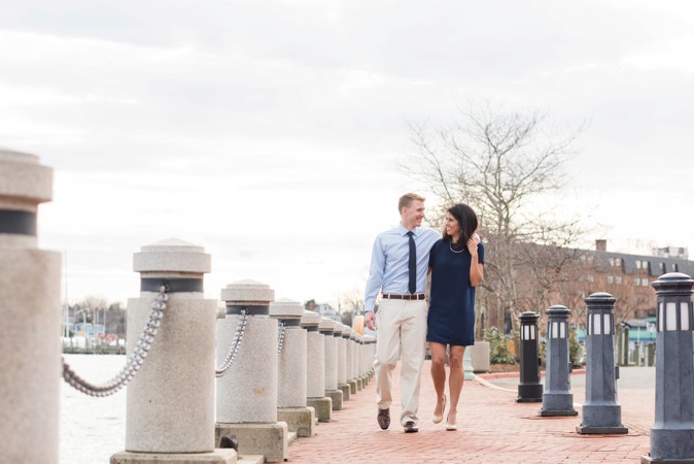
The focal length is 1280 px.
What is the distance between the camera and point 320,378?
575 inches

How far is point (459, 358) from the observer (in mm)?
11735

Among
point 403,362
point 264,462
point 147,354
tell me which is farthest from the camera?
point 403,362

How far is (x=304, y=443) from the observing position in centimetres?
1111

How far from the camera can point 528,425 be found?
13206mm

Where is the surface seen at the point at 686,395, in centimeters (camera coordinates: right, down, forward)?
(230, 111, 869)

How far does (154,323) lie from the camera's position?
6.19 metres

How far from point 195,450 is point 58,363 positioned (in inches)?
99.2

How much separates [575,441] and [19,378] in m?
7.68

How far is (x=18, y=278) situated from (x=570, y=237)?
44136 millimetres

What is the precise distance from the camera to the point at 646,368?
4390cm

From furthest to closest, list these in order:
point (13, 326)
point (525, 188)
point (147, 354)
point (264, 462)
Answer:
point (525, 188)
point (264, 462)
point (147, 354)
point (13, 326)

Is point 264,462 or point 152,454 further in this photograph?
point 264,462

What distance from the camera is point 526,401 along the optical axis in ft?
60.8

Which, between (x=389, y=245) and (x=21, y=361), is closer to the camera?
(x=21, y=361)

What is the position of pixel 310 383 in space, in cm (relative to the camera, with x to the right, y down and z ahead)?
(-41, 169, 1439)

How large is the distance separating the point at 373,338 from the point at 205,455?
1793 inches

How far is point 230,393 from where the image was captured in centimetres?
921

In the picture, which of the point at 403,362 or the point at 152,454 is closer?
the point at 152,454

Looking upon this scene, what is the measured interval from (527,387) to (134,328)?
12652 millimetres

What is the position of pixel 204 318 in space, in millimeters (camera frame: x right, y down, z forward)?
(-716, 432, 6439)

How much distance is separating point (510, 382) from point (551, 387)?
52.4ft

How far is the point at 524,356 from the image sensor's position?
727 inches
